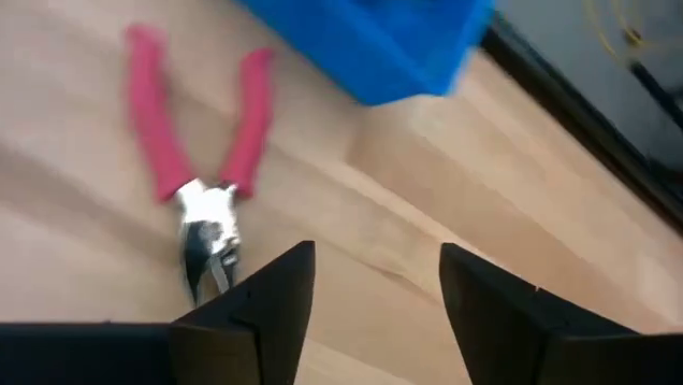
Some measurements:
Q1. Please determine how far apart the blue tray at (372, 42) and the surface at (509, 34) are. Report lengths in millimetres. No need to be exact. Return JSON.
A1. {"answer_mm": 162}

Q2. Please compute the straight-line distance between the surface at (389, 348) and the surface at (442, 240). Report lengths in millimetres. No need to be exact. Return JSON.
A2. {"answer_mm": 75}

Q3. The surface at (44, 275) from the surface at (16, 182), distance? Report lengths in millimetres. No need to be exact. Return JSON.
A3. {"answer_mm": 38}

